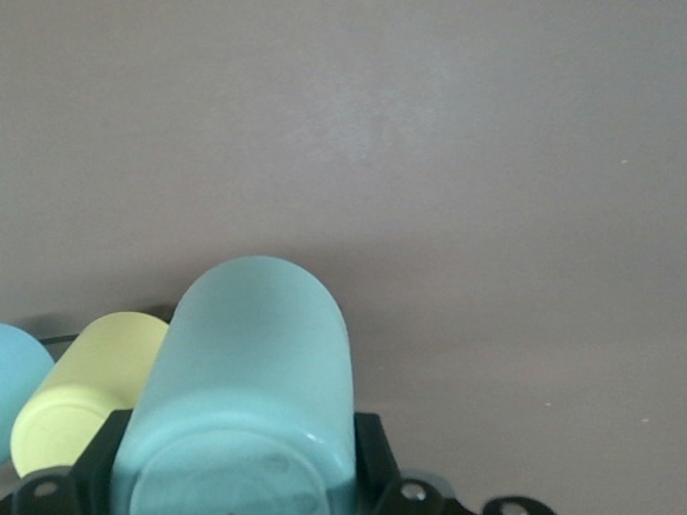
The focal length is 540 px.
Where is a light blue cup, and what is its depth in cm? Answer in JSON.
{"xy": [232, 475], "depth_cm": 11.6}
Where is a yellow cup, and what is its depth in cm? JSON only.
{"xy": [101, 373], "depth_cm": 22.9}
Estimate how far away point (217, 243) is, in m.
0.376
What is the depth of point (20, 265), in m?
0.383
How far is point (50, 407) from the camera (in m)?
0.214
